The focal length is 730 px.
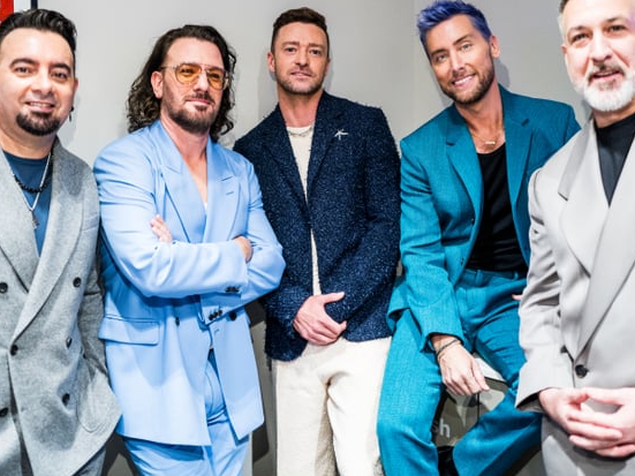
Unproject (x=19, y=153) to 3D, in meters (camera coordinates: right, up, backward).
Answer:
(-0.77, 0.22, -1.87)

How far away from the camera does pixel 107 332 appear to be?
2.15 meters

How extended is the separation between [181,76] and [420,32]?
0.92m

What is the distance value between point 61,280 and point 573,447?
4.44 ft

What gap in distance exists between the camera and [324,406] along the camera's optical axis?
2.68m

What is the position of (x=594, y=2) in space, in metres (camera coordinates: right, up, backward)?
(0.68, 0.58, -1.78)

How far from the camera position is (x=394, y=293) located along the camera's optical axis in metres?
2.69

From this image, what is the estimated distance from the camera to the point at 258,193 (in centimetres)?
258

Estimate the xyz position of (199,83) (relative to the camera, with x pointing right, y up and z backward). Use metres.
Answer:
(-0.38, 0.50, -2.32)

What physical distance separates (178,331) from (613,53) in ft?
4.71

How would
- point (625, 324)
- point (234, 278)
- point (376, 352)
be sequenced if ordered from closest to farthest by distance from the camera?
point (625, 324)
point (234, 278)
point (376, 352)

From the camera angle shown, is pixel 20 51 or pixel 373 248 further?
pixel 373 248

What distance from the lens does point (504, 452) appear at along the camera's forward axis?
7.52ft

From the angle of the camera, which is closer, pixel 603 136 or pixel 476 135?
pixel 603 136

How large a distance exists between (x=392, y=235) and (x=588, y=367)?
1015 millimetres

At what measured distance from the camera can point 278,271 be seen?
241 cm

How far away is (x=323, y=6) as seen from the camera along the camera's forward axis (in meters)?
3.22

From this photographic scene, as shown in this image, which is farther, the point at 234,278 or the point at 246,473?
the point at 246,473

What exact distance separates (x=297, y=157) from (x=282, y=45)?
1.41 feet

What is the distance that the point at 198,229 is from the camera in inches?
90.8

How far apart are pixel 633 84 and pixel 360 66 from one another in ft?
5.97

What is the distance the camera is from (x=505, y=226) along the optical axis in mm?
2534

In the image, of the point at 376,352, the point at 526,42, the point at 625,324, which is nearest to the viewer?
the point at 625,324
